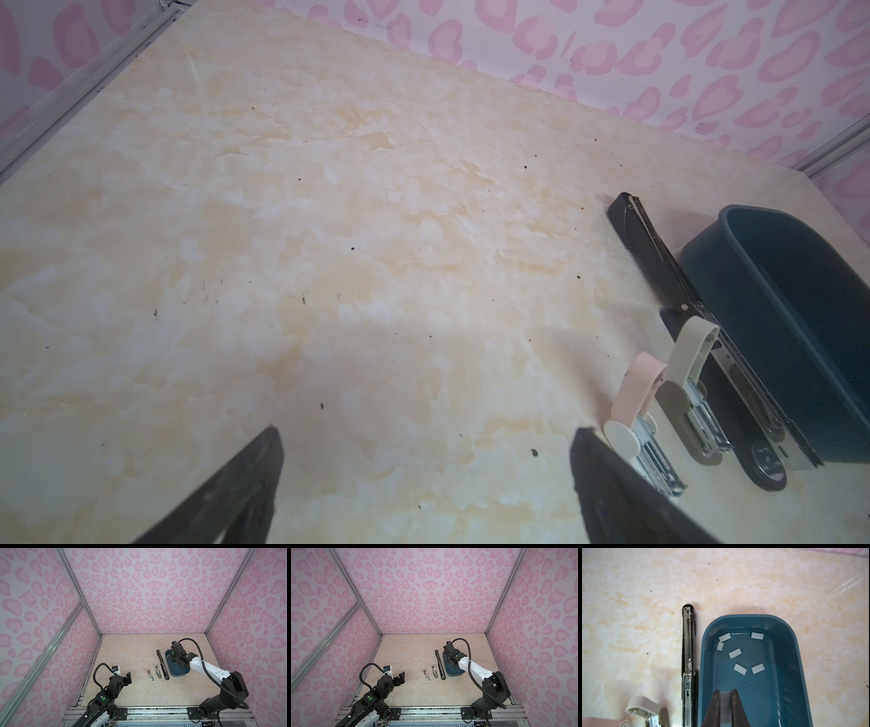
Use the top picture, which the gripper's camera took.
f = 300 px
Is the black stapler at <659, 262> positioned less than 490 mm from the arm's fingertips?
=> yes
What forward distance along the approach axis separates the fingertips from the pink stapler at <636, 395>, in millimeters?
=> 92 mm
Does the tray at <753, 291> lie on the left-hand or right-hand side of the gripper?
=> right
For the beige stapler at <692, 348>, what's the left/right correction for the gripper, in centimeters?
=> right 21.7 cm
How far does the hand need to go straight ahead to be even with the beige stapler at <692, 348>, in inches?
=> 5.0 in
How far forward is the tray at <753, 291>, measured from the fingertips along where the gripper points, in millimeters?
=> 185 mm
